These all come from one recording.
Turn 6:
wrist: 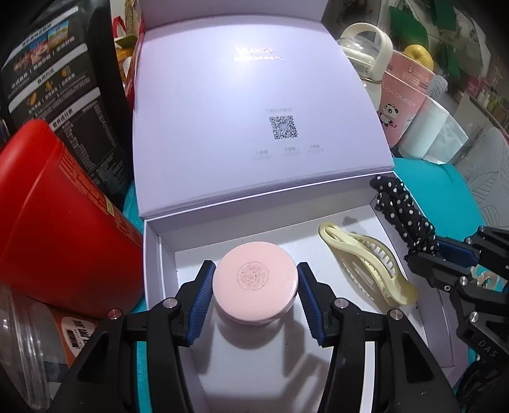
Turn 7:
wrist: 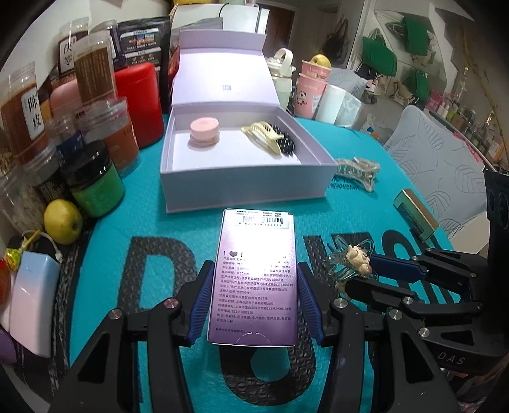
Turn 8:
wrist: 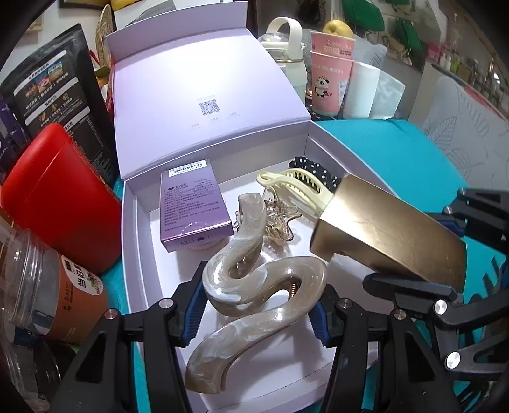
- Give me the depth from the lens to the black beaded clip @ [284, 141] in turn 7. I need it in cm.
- About 33cm.
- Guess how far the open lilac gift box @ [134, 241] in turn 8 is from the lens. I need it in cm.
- Maybe 14cm.
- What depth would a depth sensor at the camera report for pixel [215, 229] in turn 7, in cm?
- Maybe 21cm.
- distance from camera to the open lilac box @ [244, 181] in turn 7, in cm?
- 22cm or so.
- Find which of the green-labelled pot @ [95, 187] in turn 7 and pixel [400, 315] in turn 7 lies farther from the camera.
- That's the green-labelled pot @ [95, 187] in turn 7.
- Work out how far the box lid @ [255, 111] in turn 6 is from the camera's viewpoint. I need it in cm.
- About 13cm.
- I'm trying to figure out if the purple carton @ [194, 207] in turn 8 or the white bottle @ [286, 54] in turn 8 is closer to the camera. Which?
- Pretty sure it's the purple carton.
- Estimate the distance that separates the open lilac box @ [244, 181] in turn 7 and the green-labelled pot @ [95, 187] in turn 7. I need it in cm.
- Somewhere around 18cm.
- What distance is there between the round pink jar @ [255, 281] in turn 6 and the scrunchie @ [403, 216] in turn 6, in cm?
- Somewhere around 11cm.
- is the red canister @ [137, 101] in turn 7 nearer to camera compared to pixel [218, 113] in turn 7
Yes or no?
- Yes
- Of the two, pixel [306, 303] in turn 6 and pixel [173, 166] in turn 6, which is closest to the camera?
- Pixel [306, 303] in turn 6 is nearer the lens.
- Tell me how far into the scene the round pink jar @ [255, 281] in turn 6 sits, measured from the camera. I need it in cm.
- 10cm or so.
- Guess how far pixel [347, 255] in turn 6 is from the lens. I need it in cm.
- It's roughly 16cm from the lens.
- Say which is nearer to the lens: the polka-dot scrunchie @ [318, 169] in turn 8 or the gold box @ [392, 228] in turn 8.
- Going with the gold box.
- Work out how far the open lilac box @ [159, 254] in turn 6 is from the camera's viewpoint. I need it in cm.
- Looks like 13cm.
